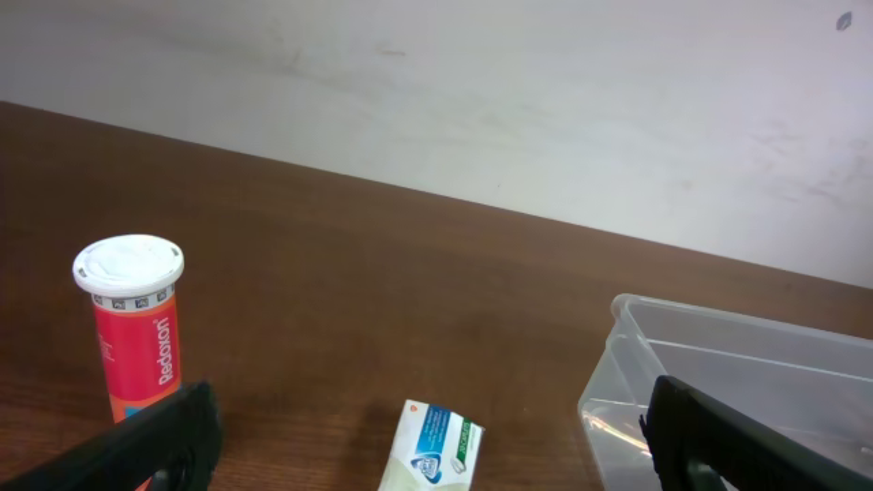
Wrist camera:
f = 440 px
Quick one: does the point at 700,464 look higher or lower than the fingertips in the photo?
lower
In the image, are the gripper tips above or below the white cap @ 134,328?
below
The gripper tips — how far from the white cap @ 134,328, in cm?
13.1
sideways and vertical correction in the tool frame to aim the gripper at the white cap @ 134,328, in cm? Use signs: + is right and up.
-11.2, -2.7
